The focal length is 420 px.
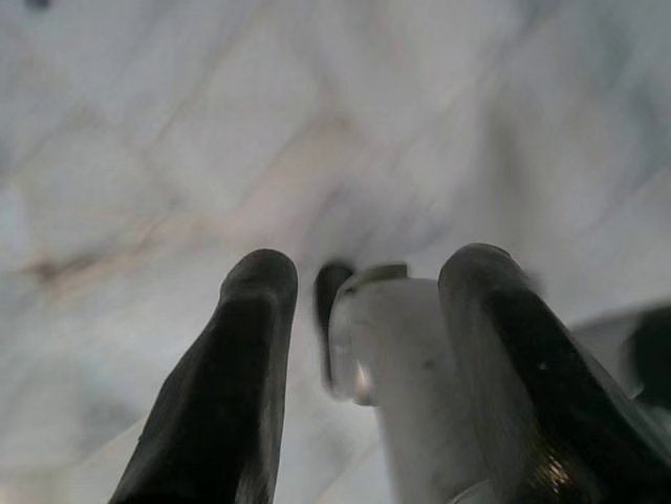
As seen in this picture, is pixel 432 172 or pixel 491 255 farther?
pixel 432 172

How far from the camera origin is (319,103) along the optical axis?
0.584 meters

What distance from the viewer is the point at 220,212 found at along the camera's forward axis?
59.7cm

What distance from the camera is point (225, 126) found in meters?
0.580

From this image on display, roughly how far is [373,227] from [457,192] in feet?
0.435

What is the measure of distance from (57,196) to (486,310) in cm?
65.8

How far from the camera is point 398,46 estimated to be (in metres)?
0.579

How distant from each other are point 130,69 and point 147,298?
31.4 centimetres

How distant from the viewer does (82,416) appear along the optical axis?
0.626 m

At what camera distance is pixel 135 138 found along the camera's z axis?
1.885 feet

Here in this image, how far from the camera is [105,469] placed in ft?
2.096

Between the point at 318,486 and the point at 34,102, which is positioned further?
the point at 318,486

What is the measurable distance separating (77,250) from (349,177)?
39.8 centimetres

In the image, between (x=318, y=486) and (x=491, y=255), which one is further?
(x=318, y=486)

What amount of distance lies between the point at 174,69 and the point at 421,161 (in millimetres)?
361

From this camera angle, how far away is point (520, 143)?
614mm

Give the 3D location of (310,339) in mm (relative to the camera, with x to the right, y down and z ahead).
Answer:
(-38, 125, 630)

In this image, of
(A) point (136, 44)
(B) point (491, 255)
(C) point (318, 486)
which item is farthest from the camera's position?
(C) point (318, 486)

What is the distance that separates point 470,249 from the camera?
10.1 centimetres

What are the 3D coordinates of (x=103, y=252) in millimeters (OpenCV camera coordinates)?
(-330, -5, 594)

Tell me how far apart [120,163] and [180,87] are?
0.436 feet

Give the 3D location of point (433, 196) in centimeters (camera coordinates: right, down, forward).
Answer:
(14.1, -8.5, 61.5)

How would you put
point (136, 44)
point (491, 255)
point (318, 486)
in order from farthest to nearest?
1. point (318, 486)
2. point (136, 44)
3. point (491, 255)
